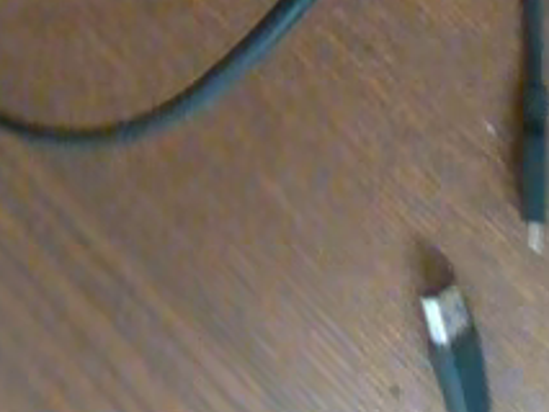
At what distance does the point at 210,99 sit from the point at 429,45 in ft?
0.187

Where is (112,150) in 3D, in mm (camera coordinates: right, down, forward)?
(-40, -14, 215)

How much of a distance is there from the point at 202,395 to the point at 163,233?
46 mm

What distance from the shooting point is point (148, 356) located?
22.6 centimetres

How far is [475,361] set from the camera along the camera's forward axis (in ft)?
0.749

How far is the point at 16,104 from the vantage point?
0.212 metres

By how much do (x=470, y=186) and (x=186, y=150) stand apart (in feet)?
0.244

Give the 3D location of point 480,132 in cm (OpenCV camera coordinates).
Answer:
(5.4, -1.9, 21.6)

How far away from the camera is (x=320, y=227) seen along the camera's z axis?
0.722ft

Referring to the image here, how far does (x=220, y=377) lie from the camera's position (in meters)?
0.228

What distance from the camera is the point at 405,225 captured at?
0.724ft

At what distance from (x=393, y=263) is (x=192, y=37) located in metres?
0.078

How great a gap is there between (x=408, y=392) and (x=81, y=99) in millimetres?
117

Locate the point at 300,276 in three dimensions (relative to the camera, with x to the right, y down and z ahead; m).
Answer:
(0.007, 0.019, 0.223)

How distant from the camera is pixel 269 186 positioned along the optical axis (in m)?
0.218

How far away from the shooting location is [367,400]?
0.230 meters

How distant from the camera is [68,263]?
22.0 cm

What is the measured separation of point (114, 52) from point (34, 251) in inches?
2.14
